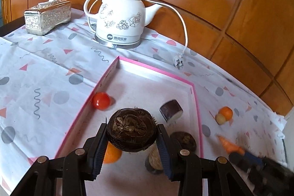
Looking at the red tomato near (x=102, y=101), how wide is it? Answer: 2.9 cm
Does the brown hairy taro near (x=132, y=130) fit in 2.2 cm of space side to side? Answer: No
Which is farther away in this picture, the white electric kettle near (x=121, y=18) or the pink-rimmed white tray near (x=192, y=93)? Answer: The white electric kettle
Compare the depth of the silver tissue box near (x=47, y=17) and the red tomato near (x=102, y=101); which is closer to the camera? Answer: The red tomato
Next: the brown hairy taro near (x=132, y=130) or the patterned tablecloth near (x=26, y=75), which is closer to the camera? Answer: The brown hairy taro
